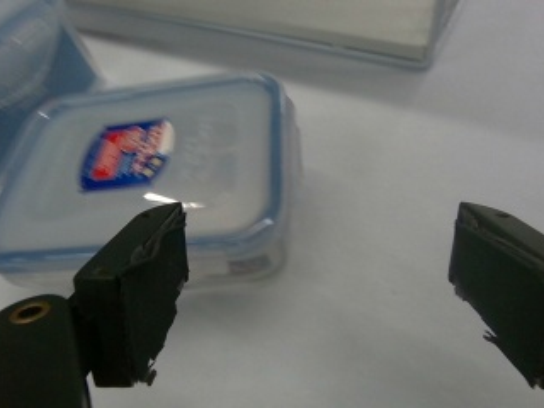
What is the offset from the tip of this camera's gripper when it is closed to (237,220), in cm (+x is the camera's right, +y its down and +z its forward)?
(-2.5, -0.1, 1.7)

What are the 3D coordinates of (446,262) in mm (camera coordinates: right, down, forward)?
(77, 26, 159)

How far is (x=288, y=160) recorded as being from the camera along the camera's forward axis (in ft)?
0.460

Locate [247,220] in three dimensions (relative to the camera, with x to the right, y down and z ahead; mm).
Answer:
(-8, 6, 128)

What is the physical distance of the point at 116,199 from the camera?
0.141 metres

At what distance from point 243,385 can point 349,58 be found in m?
0.205

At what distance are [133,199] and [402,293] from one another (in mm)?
115

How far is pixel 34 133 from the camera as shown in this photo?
0.175m

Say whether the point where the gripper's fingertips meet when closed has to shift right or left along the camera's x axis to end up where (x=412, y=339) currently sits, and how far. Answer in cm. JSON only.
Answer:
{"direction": "right", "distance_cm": 4.3}

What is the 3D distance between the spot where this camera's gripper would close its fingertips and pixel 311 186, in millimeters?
83

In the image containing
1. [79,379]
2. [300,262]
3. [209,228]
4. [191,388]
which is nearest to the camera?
[79,379]

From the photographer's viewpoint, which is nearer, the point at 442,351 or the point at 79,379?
the point at 79,379

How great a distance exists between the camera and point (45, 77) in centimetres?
23.3

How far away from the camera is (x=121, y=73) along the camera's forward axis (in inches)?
11.13

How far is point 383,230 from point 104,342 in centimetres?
13.4

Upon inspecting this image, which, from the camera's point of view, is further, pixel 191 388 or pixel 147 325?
pixel 191 388

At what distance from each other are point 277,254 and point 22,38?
0.193m

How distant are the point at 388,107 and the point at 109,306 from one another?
0.192 m

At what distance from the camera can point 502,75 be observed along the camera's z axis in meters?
0.212

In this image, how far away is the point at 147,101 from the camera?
172 mm

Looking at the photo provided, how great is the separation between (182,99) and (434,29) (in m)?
0.156

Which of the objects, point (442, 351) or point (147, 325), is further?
point (442, 351)

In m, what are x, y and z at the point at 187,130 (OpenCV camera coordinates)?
(-0.035, -0.031, 0.155)

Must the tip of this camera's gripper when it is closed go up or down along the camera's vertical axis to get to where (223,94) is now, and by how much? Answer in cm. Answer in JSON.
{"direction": "up", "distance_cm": 5.5}

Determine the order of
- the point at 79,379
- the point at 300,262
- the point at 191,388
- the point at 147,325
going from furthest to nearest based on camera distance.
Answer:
the point at 300,262 → the point at 191,388 → the point at 147,325 → the point at 79,379

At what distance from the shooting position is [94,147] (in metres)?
0.159

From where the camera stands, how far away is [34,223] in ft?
0.469
